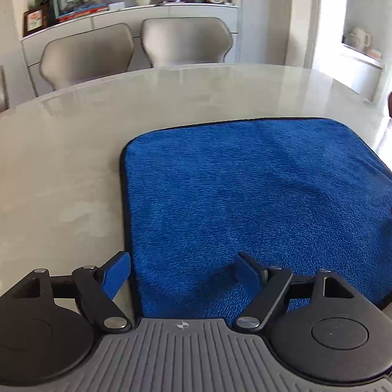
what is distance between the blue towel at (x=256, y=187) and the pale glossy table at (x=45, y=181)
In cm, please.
About 23.2 cm apart.
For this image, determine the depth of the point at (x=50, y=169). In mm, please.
It's 237 mm away.
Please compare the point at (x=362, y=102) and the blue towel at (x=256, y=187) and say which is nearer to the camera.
I'd say the blue towel at (x=256, y=187).
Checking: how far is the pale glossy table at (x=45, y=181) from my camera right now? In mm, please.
Close to 221 mm.
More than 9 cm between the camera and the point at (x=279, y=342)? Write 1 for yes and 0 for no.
0
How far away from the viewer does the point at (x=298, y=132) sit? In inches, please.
I'd say 11.2 in.
